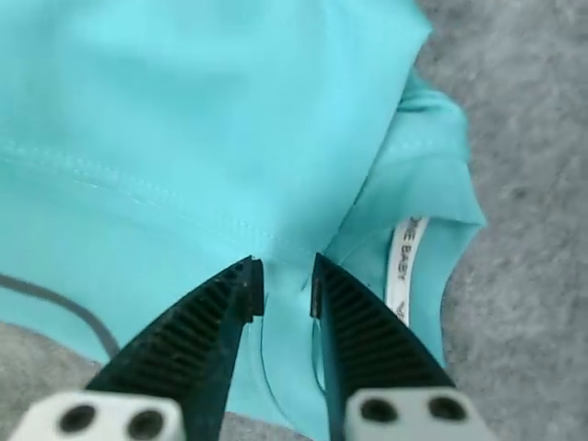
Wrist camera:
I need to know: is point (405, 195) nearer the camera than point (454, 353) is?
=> yep
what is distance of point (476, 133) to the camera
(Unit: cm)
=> 13.3 cm
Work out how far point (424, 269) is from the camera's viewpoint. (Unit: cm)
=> 13.8 cm
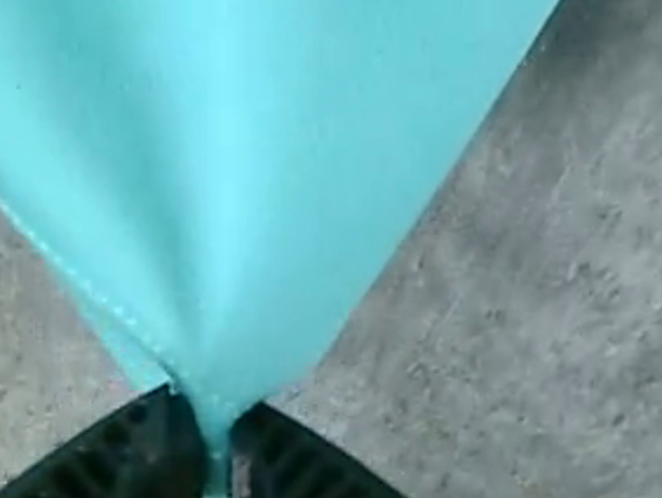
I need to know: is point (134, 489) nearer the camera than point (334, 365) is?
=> yep
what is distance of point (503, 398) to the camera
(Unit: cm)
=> 23.0 cm
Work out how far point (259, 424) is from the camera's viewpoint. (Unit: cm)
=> 12.6 cm
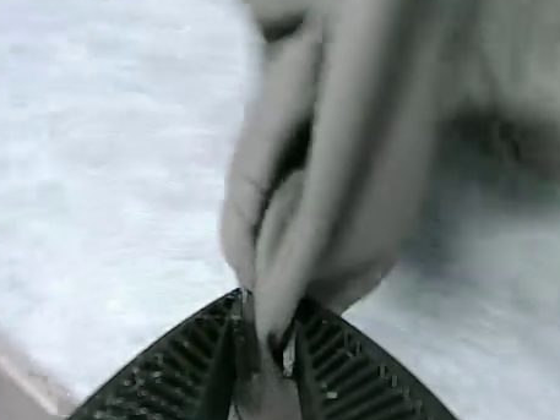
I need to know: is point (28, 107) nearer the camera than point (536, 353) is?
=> nope
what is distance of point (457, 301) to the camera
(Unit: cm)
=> 26.2 cm
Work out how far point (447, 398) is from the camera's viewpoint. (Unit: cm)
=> 26.2 cm
